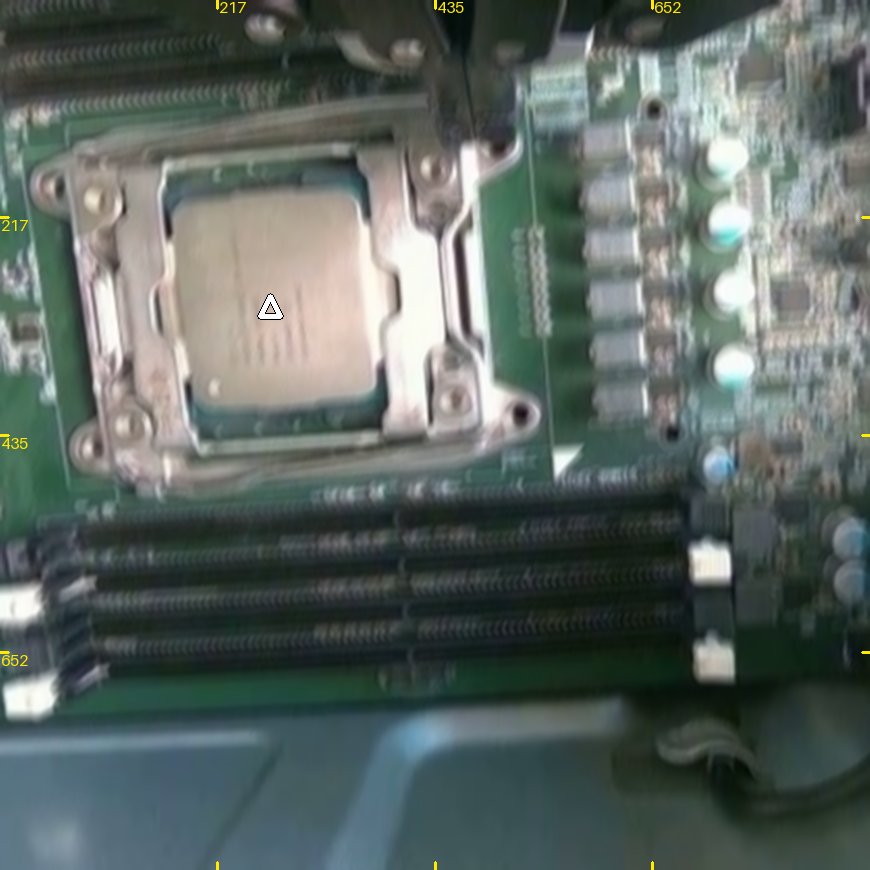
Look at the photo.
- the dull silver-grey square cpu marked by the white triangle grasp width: 4.5 centimetres
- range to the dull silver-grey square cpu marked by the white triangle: 16.6 centimetres
